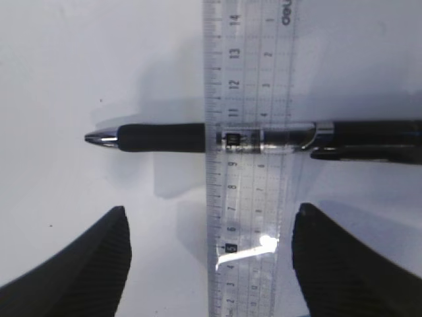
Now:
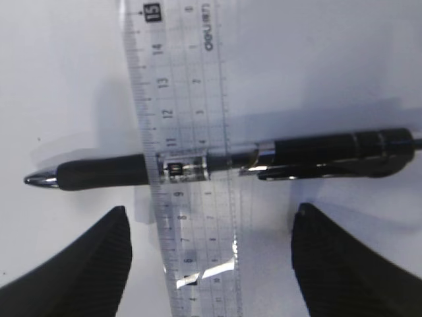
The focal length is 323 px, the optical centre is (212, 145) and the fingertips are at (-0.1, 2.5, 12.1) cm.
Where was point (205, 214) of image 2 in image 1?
[255, 186]
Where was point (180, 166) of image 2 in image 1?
[238, 137]
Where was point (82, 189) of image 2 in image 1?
[140, 152]
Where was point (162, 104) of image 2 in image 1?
[230, 74]
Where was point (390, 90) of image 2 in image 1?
out of view
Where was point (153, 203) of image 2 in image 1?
[206, 170]
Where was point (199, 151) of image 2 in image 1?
[259, 124]
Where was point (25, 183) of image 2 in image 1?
[84, 141]
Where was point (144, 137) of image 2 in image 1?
[208, 106]
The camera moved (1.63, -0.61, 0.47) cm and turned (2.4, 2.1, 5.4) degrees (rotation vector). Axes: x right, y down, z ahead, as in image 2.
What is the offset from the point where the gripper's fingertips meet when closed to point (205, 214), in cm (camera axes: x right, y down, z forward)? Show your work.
Match in image 1: (255, 186)
Lens distortion: small
Corrected for the turn = (255, 186) rotated by (-2.4, -2.1, -5.4) degrees = (248, 196)
Parallax in x = 248 - 205 = 43 px
Pixels from centre = 248 - 212 = 36 px
Depth = (focal length * move right - pixels from centre * move ahead) / parallax = (323 * 1.63 - 36 * 0.47) / 43 = (526.49 - 16.92) / 43 = 509.57 / 43 = 11.9 cm
Right of the camera = (x - centre x) * depth / focal length = (205 - 212) * 11.9 / 323 = -0.3 cm
Down from the camera = (y - centre y) * depth / focal length = (214 - 145) * 11.9 / 323 = 2.5 cm
Offset = (right, down, depth) - fingertips = (-0.3, 2.5, 11.9) - (-0.1, 2.5, 12.1) = (-0.2, 0.0, -0.2) cm
Between the fingers? yes
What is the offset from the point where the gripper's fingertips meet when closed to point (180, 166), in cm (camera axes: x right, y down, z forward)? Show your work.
Match in image 1: (238, 137)
Lens distortion: small
Corrected for the turn = (238, 137) rotated by (-2.4, -2.1, -5.4) degrees = (226, 149)
Parallax in x = 226 - 180 = 46 px
Pixels from centre = 226 - 212 = 14 px
Depth = (focal length * move right - pixels from centre * move ahead) / parallax = (323 * 1.63 - 14 * 0.47) / 46 = (526.49 - 6.58) / 46 = 519.91 / 46 = 11.3 cm
Right of the camera = (x - centre x) * depth / focal length = (180 - 212) * 11.3 / 323 = -1.1 cm
Down from the camera = (y - centre y) * depth / focal length = (166 - 145) * 11.3 / 323 = 0.7 cm
Offset = (right, down, depth) - fingertips = (-1.1, 0.7, 11.3) - (-0.1, 2.5, 12.1) = (-1.0, -1.8, -0.8) cm
Between the fingers? no
